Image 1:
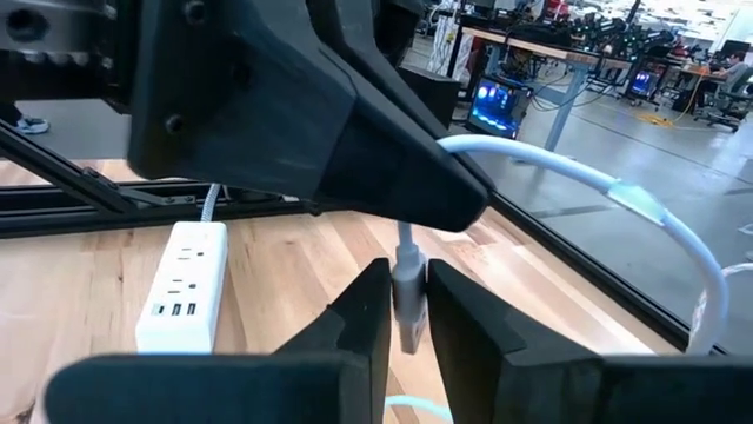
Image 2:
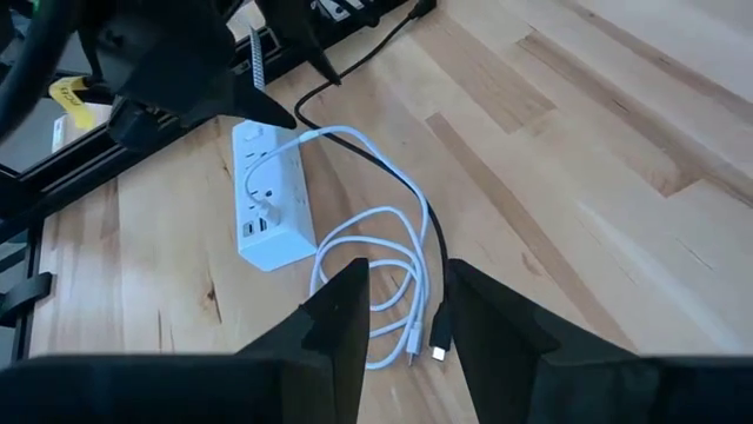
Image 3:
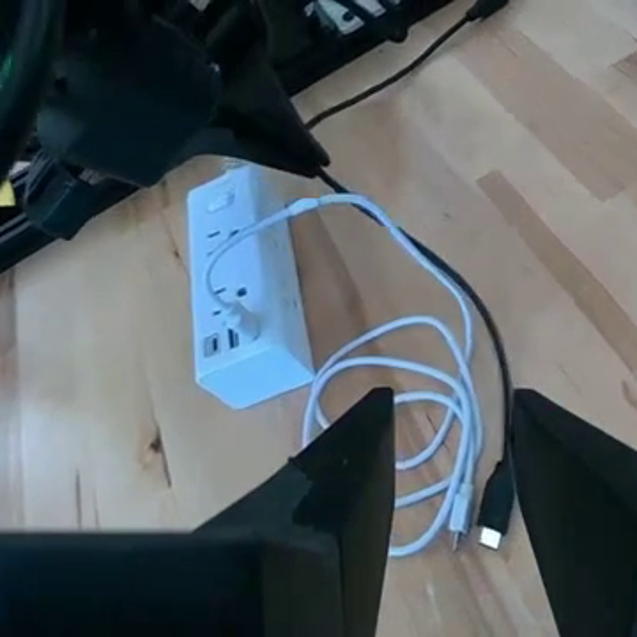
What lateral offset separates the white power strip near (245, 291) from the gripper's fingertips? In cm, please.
Left 9.1 cm.
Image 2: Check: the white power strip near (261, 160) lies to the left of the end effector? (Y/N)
Y.
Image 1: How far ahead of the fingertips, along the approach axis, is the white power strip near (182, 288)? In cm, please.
About 15.9 cm.
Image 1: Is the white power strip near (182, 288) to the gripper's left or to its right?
Left.
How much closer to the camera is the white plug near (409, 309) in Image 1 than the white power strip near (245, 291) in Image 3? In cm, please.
19.3 cm.
